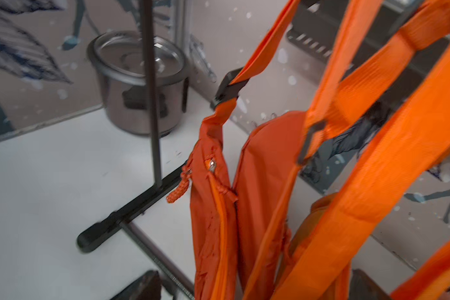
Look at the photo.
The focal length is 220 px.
Does the hand have to go higher or lower in its camera image to point at the hanging orange straps located at (416,139)?
Answer:
up
how much further does the gripper need to advance to be level with the hanging orange straps located at (416,139)
[cm] No need to be exact.
Answer:
5
